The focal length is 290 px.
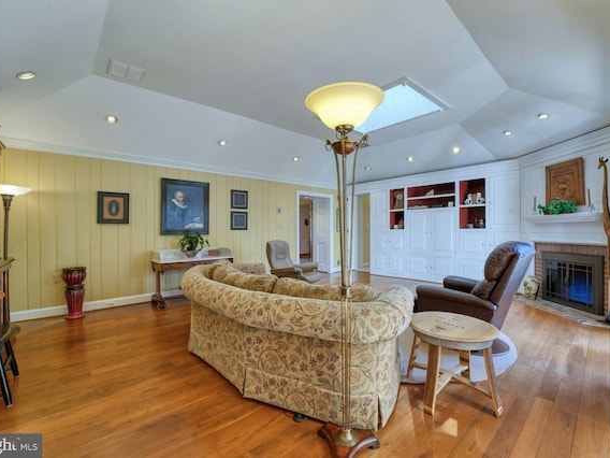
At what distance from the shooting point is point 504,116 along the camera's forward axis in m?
4.20

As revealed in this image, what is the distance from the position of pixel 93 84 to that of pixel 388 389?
4486mm

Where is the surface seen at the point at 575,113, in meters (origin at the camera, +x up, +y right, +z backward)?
(1.52, 3.55, -3.66)

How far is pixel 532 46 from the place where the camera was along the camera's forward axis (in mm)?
2521

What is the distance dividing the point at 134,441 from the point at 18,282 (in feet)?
11.8

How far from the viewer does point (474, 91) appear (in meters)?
3.70

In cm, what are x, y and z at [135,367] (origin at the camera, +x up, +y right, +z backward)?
(-122, -149, -256)

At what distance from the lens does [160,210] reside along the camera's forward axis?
5066 mm

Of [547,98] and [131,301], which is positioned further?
[131,301]

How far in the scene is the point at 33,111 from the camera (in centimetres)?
364

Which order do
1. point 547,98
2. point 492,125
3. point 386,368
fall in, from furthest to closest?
point 492,125 > point 547,98 > point 386,368

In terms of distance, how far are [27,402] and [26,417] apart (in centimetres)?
22

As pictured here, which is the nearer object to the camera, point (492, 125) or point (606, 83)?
point (606, 83)

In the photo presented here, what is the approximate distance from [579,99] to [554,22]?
5.86 ft

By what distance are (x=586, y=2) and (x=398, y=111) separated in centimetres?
293

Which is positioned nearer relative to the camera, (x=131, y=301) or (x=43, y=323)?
(x=43, y=323)

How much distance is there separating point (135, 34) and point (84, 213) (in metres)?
2.90

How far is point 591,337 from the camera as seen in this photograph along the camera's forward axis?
3100 mm

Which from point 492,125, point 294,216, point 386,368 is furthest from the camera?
point 294,216

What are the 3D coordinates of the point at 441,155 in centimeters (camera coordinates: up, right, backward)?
(152, 283, -582)

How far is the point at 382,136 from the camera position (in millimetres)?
5480

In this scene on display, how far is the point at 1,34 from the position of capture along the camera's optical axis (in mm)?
2126

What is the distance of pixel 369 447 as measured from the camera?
158 centimetres
